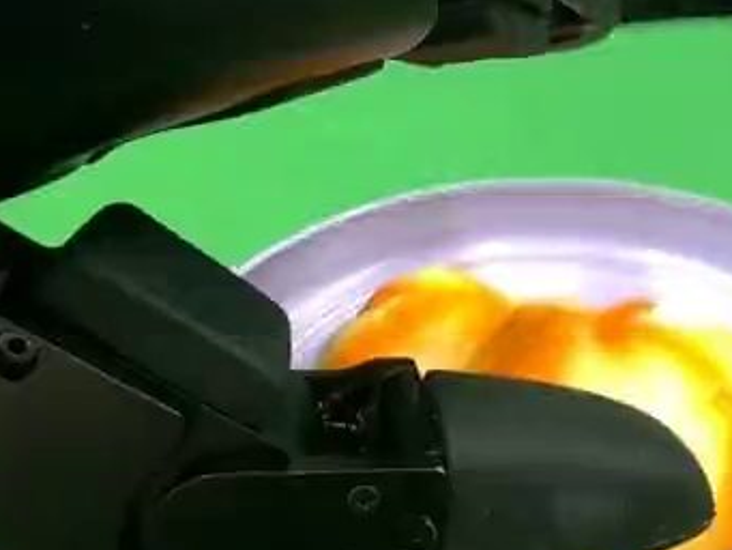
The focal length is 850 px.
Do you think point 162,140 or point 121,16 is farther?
point 162,140

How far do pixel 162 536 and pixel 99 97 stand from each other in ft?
0.149

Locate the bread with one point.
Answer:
[690,398]

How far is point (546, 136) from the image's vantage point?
0.351m

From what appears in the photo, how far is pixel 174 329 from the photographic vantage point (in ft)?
0.288

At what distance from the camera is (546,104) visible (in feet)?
1.252

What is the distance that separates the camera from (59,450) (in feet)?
0.276

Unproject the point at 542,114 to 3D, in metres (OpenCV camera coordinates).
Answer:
(0.079, -0.072, 0.372)

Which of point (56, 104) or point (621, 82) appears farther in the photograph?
point (621, 82)

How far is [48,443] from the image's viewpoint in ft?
0.275

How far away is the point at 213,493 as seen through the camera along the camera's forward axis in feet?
0.283

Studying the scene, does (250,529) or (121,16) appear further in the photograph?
(250,529)

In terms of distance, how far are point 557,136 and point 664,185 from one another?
0.196ft

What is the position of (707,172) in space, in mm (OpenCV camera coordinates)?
(130, -39, 310)

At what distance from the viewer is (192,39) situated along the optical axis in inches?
2.63

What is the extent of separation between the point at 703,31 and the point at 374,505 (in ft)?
1.436

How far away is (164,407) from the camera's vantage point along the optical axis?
0.280 ft
